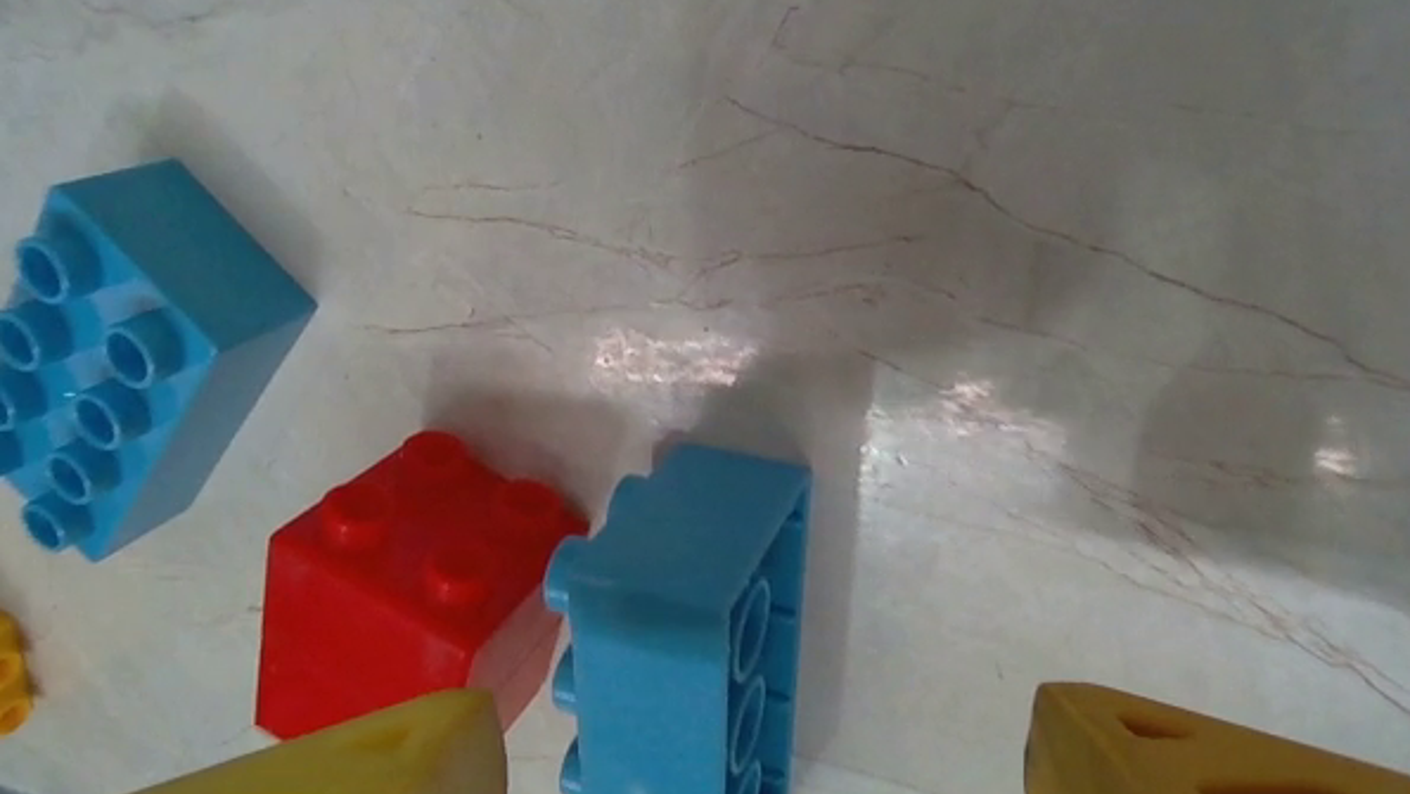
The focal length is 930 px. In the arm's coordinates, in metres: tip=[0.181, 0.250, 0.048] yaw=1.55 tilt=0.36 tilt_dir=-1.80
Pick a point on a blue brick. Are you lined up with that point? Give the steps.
Blue brick: pixel (683, 728)
Spot straight below the gripper: (855, 546)
Offset right in the image ~ -0.012 m
Offset up in the image ~ -0.008 m
Image right, in the arm's axes = (cos(yaw), sin(yaw)) = (cos(1.55), sin(1.55)) = (0.021, 1.000)
Image up, in the arm's axes = (-sin(yaw), cos(yaw)) = (-1.000, 0.021)
Move = offset right * image right + offset up * image up = -0.012 * (0.021, 1.000) + (-0.008) * (-1.000, 0.021) = (0.008, -0.012) m
Goal = tip + move = (0.181, 0.250) + (0.008, -0.012) = (0.189, 0.238) m
Distance to move = sqrt(0.008**2 + (-0.012)**2) = 0.014 m
Lined up (within 0.02 m)? 0.014 < 0.02, so yes
